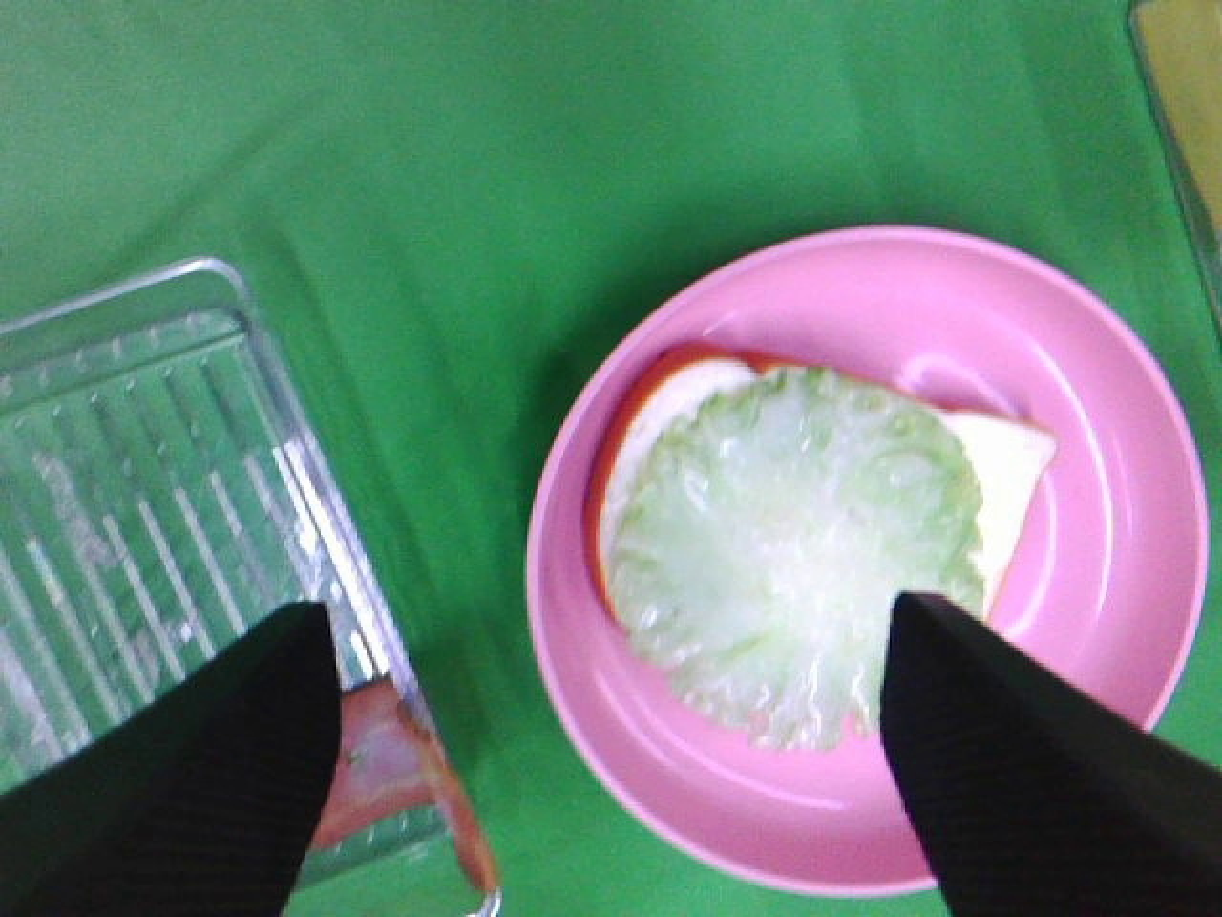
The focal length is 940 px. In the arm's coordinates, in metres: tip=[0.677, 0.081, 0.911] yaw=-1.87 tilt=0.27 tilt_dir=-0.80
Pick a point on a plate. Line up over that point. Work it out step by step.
Plate: pixel (957, 319)
Spot straight below the gripper: (520, 446)
Gap right in the image ≈ 0.134 m
Gap up in the image ≈ 0.043 m
Image right, in the arm's axes = (cos(yaw), sin(yaw)) = (cos(-1.87), sin(-1.87)) = (-0.295, -0.956)
Image up, in the arm's axes = (-sin(yaw), cos(yaw)) = (0.956, -0.295)
Move = gap right × image right + gap up × image up = 0.134 × (-0.295, -0.956) + 0.043 × (0.956, -0.295) = (0.002, -0.141) m
New position = tip + move = (0.677, 0.081) + (0.002, -0.141) = (0.679, -0.060) m
Length of the move = √(0.002² + (-0.141)²) = 0.141 m
Lined up before the move (within 0.02 m)? 0.141 ≥ 0.02, so no
